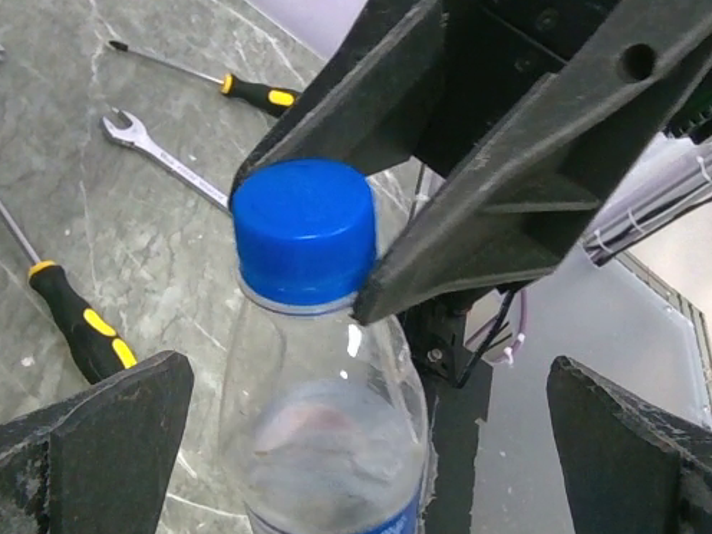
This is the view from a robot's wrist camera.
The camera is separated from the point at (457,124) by 19.1cm.
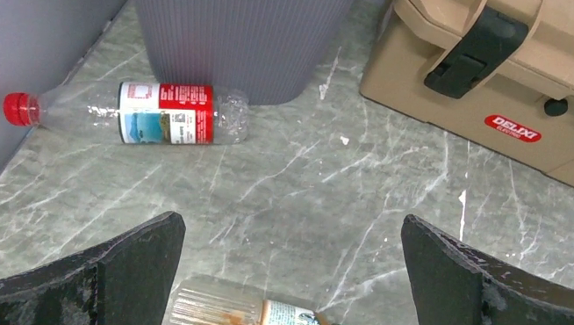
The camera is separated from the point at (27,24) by 37.8cm.
